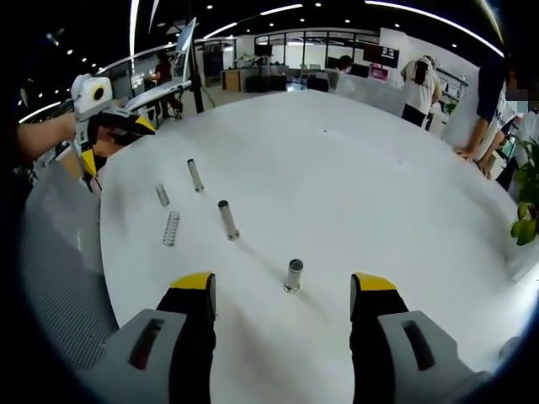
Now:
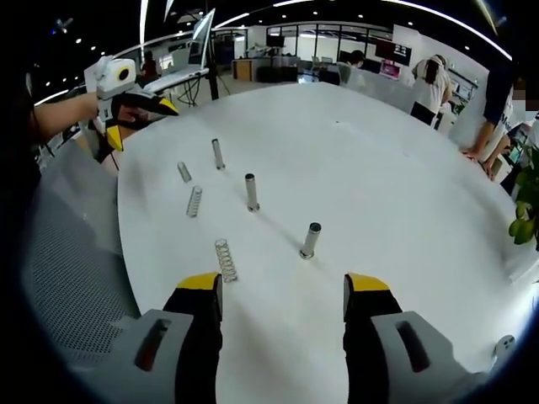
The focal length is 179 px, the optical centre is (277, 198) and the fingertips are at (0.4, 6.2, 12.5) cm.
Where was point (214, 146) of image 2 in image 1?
[190, 166]
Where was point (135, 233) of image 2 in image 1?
[115, 261]
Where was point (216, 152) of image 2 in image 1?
[192, 173]
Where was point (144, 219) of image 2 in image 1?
[125, 244]
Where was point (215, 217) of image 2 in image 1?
[193, 245]
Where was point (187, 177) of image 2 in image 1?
[165, 200]
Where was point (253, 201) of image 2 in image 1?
[230, 229]
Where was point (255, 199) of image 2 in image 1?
[233, 226]
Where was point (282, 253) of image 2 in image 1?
[265, 285]
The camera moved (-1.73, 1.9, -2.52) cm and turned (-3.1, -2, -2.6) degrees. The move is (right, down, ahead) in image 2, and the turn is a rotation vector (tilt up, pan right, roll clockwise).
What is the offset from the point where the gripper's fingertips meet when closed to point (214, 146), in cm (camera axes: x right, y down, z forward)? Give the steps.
In image 1: (190, 166)
Lens distortion: too large to triangulate
Depth by eye ≈ 27.3 cm
Right of the camera ≈ -10.3 cm
Down from the camera ≈ -8.7 cm
Offset = (right, down, depth) − fingertips = (-10.3, -8.7, 27.3) − (0.4, 6.2, 12.5) = (-10.7, -14.9, 14.8) cm
Between the fingers? no
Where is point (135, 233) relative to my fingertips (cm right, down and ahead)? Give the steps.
In image 1: (115, 261)
Lens distortion: too large to triangulate
Depth by eye ≈ 20.9 cm
Right of the camera ≈ -22.1 cm
Down from the camera ≈ 5.4 cm
Offset = (right, down, depth) − fingertips = (-22.1, 5.4, 20.9) − (0.4, 6.2, 12.5) = (-22.5, -0.8, 8.4) cm
Between the fingers? no
